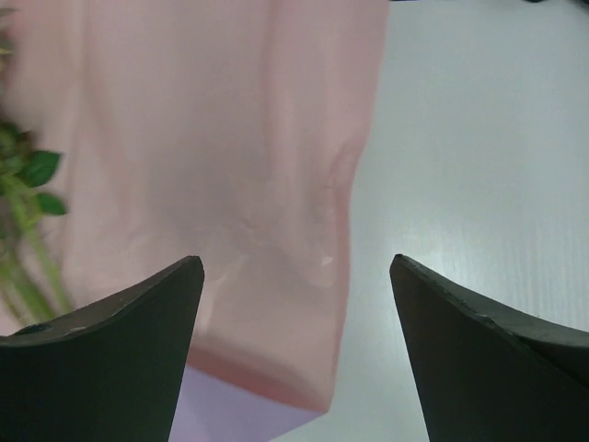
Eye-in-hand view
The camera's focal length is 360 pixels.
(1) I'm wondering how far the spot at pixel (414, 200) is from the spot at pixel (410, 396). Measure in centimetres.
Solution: I'd say 15.4cm.
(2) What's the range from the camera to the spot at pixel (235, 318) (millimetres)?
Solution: Estimated at 296mm.
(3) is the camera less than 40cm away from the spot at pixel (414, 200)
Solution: yes
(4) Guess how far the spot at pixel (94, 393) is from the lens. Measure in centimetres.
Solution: Roughly 7.2cm from the viewpoint.
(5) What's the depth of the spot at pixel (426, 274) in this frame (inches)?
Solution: Somewhere near 4.6in.
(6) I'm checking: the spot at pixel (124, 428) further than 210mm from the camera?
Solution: no
